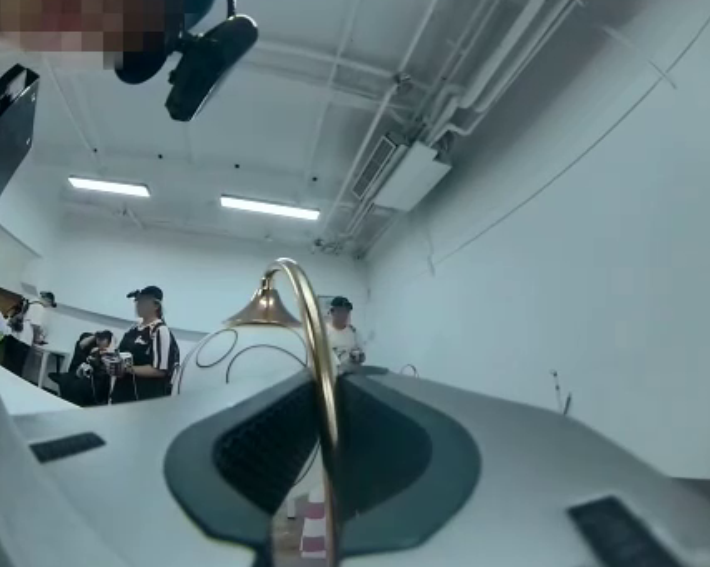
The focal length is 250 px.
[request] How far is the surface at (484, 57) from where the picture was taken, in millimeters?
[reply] ~1540 mm
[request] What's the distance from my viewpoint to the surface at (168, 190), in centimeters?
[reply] ~283.0 cm
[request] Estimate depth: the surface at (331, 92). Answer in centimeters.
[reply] ~179.5 cm
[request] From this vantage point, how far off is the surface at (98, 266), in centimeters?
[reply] ~274.8 cm
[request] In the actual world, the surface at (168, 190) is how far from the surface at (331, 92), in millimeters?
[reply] ~2723 mm
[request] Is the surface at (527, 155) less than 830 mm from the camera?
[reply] no
